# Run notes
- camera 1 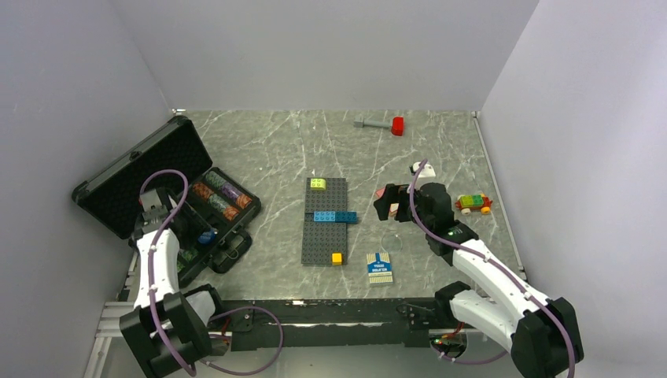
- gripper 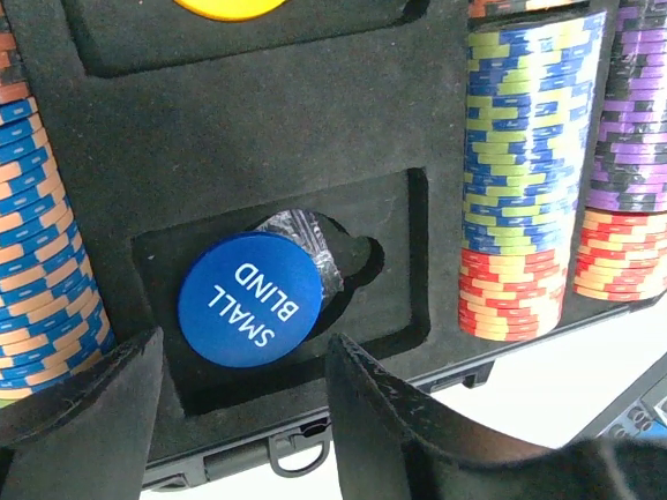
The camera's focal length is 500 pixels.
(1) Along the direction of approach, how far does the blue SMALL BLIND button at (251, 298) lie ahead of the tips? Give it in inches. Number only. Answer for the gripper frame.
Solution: 0.7
